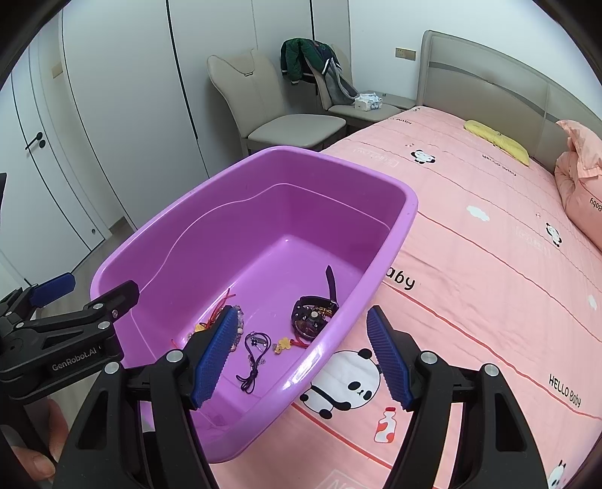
Q: Please report the distance between the lens and the small yellow charm located at (283,345). Roughly is fine.
A: 32 centimeters
Q: Which is at less depth: the watch located at (312,316) or the pink bed located at (490,233)?
A: The watch
Q: Point (490,170) and point (226,150): which is further from the camera?
A: Point (226,150)
Q: Please estimate how far point (131,335) lies from the watch located at (312,316). Roughly is fine.
A: 23 centimeters
Q: point (131,335) further from lens than point (432,92)
Yes or no?
A: No
Q: What's the depth to point (231,93)? Roughly is fine.
A: 83 centimeters
Q: Compare the depth of point (237,83) and point (417,184). Which is farther?
A: Point (237,83)
